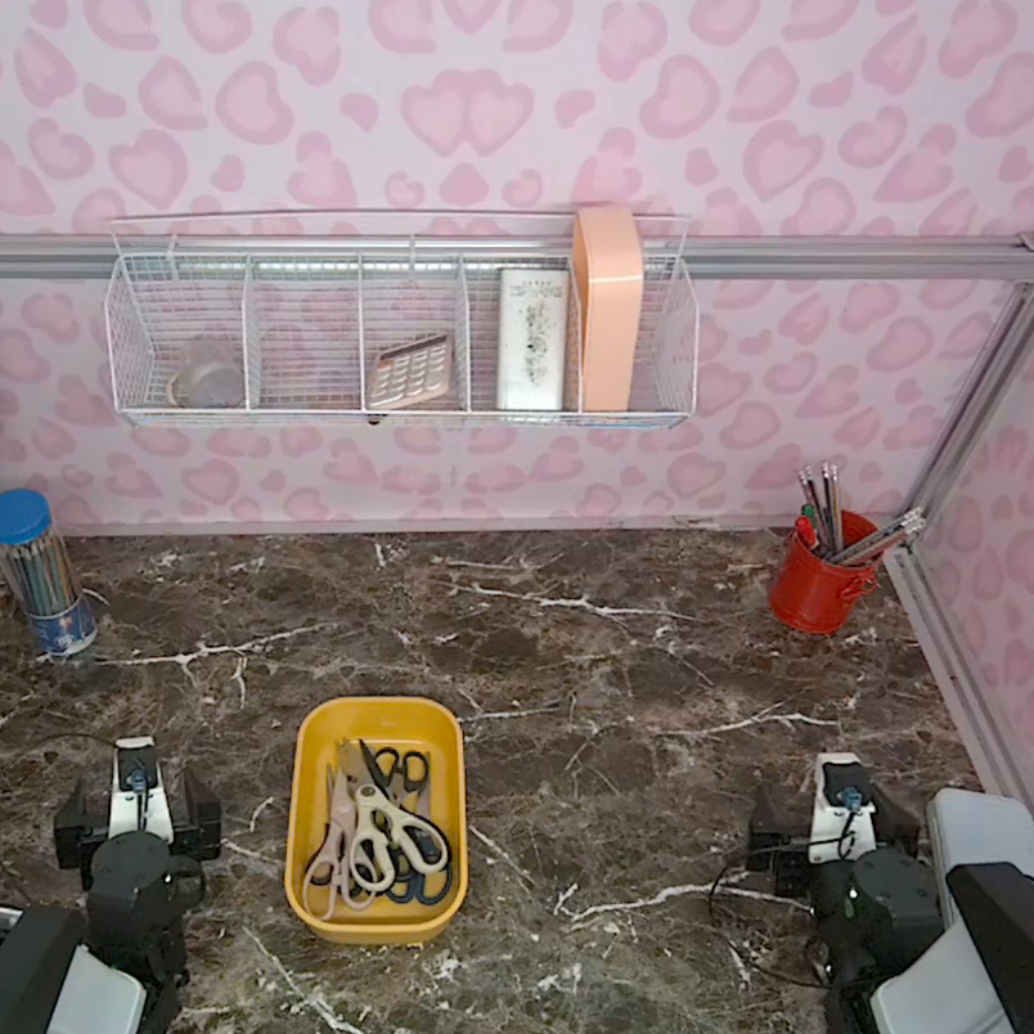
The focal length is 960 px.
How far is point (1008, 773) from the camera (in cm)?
104.3
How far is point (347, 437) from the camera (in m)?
1.17
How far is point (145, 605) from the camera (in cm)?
116.8
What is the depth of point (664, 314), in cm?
99.9
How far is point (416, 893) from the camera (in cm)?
91.9
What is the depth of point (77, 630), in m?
1.11
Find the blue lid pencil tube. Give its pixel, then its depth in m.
(63, 619), 1.081 m
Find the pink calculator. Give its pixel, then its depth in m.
(410, 372), 0.960 m
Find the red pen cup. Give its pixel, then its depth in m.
(813, 588), 1.107 m
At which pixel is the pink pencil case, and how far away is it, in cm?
(610, 238), 83.6 cm
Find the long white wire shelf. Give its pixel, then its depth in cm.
(282, 319), 102.0 cm
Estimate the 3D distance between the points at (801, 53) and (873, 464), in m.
0.53
